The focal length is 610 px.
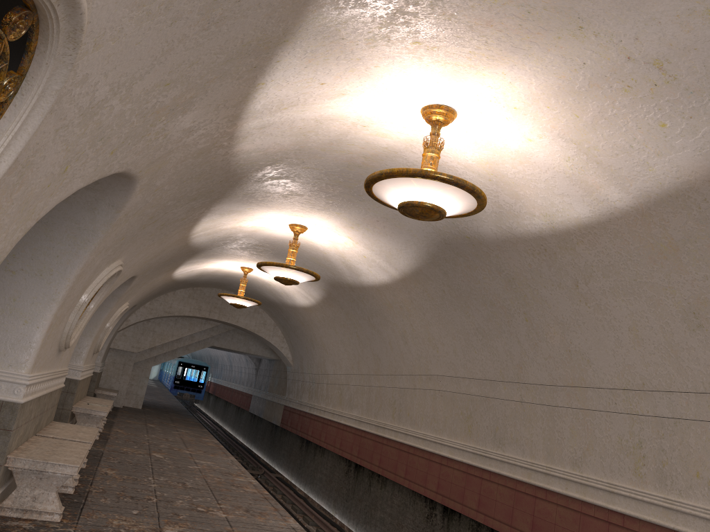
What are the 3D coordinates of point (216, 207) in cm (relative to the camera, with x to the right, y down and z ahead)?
(-179, -76, 795)

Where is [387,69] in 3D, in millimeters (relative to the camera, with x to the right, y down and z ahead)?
(240, -1434, 4485)

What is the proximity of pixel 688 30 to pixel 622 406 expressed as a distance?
386cm

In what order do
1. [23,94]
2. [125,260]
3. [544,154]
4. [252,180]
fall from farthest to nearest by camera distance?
[125,260], [252,180], [544,154], [23,94]

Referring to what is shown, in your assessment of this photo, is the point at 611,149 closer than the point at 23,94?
No

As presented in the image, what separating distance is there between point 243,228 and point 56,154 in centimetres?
708

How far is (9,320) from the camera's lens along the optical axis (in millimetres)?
5507

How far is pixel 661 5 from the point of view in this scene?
345 centimetres

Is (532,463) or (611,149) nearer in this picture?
(611,149)

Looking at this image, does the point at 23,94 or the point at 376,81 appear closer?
the point at 23,94

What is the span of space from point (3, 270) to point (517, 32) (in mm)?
4680

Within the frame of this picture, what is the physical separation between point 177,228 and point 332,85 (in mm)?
4323

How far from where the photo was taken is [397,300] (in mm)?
10287

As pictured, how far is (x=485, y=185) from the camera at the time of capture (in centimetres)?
619

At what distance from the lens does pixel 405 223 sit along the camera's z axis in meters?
7.98

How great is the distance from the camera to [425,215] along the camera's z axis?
16.1 feet

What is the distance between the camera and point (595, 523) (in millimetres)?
6264

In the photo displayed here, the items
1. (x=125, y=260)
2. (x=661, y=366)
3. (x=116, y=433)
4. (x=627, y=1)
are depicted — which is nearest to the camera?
(x=627, y=1)

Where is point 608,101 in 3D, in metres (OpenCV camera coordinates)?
(1.80, -1.17, 4.36)

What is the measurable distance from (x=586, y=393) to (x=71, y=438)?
19.2 feet

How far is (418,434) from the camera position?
34.0ft

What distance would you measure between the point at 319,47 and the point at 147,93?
1206 mm

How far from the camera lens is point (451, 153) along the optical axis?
5878 mm
